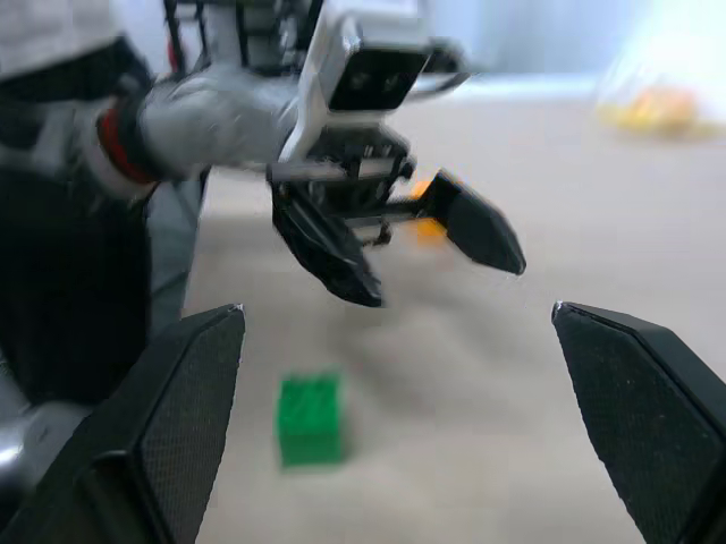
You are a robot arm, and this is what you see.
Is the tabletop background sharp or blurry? Blurry
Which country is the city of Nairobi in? Kenya
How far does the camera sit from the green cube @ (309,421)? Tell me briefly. 198mm or so.
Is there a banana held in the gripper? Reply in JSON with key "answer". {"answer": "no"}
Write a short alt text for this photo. A robot arm with a black two-fingered gripper reaches over a pale table with colored objects on it.
